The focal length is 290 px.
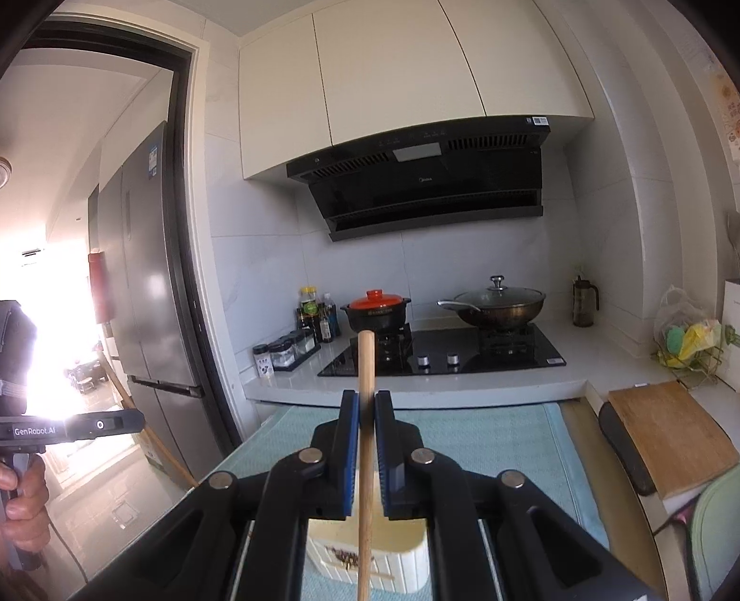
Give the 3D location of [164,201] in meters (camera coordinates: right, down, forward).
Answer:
(-0.713, -0.360, 0.798)

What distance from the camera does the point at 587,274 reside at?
0.93m

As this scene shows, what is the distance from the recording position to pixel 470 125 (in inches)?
28.64

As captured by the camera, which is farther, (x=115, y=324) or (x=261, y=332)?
(x=115, y=324)

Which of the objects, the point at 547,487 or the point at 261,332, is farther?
the point at 261,332

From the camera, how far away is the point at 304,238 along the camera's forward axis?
1348mm

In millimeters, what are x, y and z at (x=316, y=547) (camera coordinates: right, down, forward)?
(-61, 282, 243)

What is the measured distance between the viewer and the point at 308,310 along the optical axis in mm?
1233

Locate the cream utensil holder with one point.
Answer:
(369,557)

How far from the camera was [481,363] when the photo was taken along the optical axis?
0.79 m

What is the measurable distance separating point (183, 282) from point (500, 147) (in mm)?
1128

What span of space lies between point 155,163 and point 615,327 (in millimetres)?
1742

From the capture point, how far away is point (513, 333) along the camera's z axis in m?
0.83

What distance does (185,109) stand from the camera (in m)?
0.70

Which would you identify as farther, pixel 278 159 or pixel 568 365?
pixel 278 159

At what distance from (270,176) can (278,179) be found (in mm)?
67

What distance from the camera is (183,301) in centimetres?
80.6

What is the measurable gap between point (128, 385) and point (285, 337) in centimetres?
111.8
